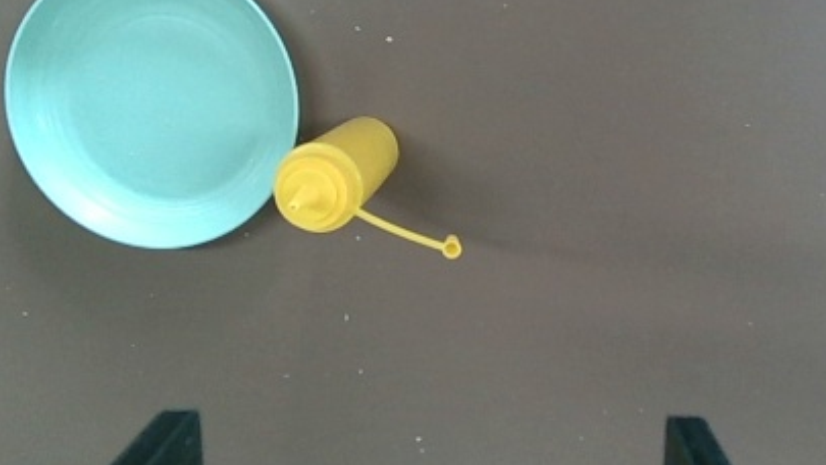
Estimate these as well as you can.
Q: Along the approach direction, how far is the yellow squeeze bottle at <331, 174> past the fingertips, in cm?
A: 24.4
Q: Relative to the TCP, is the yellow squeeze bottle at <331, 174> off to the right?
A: no
